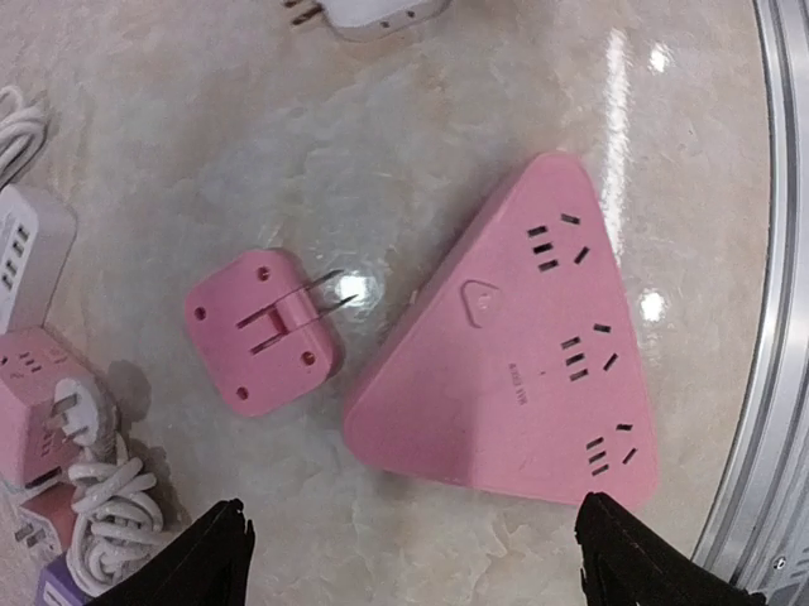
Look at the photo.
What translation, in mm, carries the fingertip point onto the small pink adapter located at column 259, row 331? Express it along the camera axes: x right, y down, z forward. (-63, -39, 87)
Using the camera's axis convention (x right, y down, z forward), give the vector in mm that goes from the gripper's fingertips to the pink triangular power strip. (32, -23, 56)
